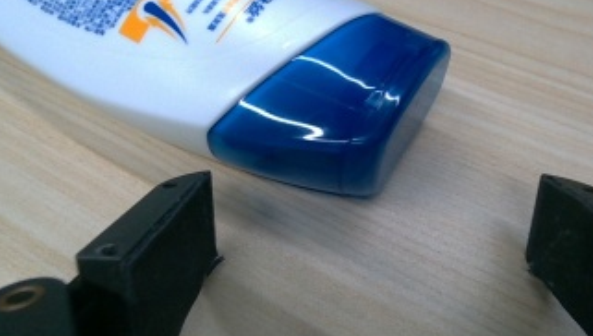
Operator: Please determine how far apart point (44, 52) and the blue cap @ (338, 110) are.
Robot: About 3 in apart.
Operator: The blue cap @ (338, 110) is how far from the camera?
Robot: About 3 in from the camera.
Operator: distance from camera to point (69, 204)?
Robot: Around 5 in.
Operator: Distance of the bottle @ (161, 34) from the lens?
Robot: About 4 in from the camera.
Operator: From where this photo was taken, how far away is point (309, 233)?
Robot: It's roughly 4 in from the lens.
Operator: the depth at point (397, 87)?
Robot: Point (397, 87) sits about 3 in away.
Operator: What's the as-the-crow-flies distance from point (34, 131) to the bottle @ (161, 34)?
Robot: I'd say 2 in.
